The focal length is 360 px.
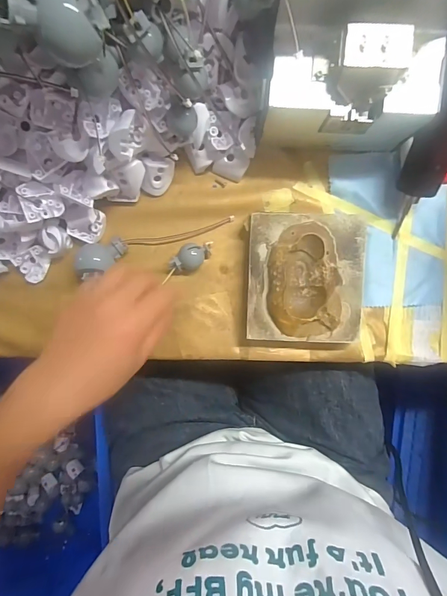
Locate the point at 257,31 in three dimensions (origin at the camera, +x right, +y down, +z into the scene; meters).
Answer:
(0.025, -0.209, 0.291)

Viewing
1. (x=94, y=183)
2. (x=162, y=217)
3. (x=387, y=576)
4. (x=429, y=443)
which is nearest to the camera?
(x=387, y=576)

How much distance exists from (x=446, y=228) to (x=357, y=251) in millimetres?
97

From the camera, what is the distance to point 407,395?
2.442ft

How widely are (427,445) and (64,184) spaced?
2.705 feet

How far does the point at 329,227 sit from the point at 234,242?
0.288 feet

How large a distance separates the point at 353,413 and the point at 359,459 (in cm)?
5.4

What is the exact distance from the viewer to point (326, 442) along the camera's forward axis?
40.1 centimetres

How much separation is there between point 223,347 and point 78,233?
0.180m

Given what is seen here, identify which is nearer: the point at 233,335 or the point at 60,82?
the point at 60,82

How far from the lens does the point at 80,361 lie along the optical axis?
23.7cm

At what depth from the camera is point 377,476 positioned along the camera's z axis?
1.372 feet

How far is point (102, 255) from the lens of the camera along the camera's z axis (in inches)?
12.85

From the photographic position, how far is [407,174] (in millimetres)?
318

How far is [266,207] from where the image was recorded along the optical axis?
348 mm

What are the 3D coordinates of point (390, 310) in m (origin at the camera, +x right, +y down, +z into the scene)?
(0.159, 0.013, 0.353)

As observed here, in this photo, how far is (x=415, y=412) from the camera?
74.2 cm

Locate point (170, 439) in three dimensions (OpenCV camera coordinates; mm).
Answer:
(-70, 183, 448)

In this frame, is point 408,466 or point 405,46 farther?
point 408,466

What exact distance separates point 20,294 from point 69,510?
0.630 meters

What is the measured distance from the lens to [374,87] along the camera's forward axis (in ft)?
0.872

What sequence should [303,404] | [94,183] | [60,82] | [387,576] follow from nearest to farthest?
[387,576], [60,82], [94,183], [303,404]

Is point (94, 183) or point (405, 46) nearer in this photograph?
point (405, 46)
